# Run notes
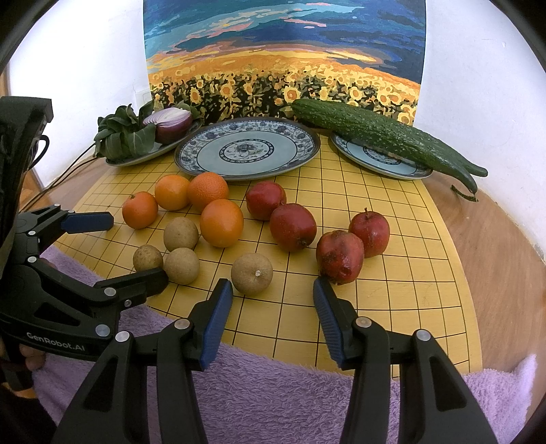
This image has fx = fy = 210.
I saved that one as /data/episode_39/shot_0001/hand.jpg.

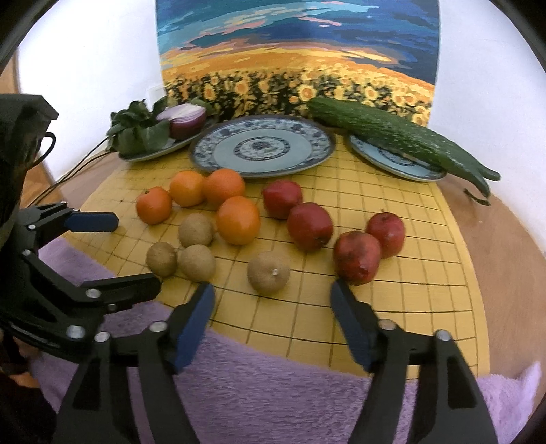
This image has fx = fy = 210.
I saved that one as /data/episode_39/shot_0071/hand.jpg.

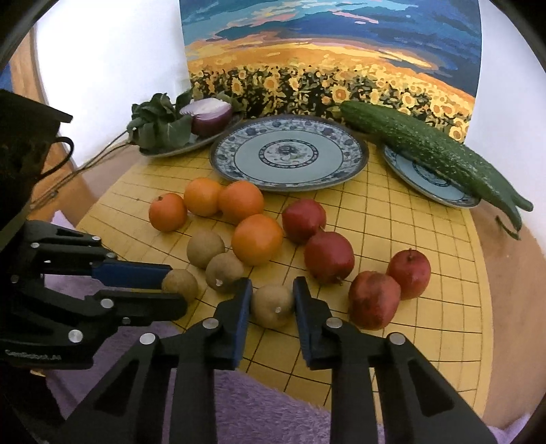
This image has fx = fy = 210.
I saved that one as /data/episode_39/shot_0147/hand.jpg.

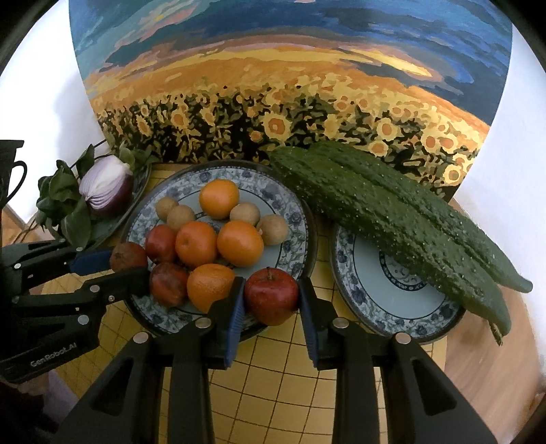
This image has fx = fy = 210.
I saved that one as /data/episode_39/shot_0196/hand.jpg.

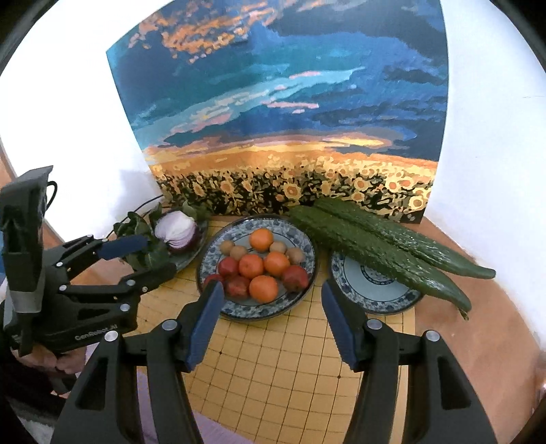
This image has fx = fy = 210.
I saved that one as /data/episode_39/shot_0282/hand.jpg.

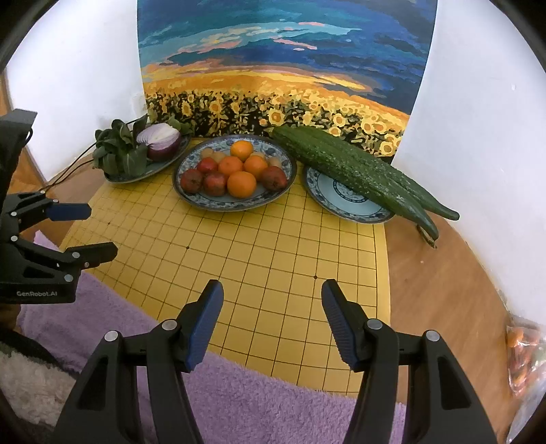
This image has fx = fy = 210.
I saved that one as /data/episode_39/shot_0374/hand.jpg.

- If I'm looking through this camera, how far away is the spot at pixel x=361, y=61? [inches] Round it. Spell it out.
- Eight inches.
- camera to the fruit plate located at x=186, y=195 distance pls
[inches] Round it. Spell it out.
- Ten inches.
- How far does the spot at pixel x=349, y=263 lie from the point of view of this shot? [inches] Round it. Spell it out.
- Nine inches.
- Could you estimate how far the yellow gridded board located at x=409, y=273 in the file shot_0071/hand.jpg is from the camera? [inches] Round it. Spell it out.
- Five inches.
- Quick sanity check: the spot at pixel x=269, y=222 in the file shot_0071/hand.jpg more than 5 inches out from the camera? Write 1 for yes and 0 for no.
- 1
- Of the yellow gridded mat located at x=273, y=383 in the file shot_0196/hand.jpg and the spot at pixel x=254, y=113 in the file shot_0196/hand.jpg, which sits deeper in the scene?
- The spot at pixel x=254, y=113 in the file shot_0196/hand.jpg.
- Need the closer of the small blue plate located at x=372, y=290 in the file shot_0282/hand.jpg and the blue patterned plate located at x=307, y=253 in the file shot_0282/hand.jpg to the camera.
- The small blue plate.
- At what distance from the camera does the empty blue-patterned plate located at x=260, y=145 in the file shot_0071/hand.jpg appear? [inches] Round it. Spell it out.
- Ten inches.
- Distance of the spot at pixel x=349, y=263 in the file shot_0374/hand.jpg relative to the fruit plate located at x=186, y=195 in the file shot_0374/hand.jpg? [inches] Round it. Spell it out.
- Eight inches.
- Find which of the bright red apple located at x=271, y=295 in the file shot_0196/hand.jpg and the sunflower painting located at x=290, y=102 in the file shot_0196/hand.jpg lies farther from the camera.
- The sunflower painting.
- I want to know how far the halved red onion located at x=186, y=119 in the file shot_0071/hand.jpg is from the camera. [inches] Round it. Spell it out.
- Ten inches.
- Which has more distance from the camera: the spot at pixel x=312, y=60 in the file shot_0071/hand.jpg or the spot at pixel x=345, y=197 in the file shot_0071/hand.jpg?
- The spot at pixel x=312, y=60 in the file shot_0071/hand.jpg.
